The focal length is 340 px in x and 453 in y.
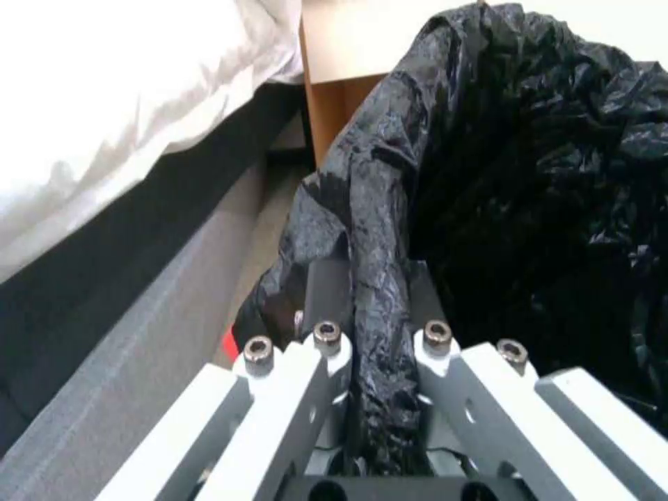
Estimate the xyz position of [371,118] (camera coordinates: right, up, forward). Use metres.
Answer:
(0.013, 0.038, 0.127)

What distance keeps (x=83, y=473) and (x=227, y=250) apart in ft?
1.312

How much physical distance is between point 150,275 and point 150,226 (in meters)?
0.051

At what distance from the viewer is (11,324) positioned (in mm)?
303

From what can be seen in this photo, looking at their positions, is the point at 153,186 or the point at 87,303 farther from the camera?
the point at 153,186

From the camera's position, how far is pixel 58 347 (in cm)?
34.8

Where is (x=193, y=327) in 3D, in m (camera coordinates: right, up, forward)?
(-0.231, -0.092, 0.547)

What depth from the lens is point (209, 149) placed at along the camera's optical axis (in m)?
0.563

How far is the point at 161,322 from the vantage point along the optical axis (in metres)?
0.465

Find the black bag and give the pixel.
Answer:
[376, 292]

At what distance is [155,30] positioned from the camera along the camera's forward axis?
0.398 m

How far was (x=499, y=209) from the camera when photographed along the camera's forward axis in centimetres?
18.0

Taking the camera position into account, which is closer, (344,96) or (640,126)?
(640,126)

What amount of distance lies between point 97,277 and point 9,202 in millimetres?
142

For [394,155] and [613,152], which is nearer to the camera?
[394,155]

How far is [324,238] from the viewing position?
0.128 metres

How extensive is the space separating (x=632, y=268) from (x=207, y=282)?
57.2 centimetres

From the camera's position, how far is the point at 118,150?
1.153 ft
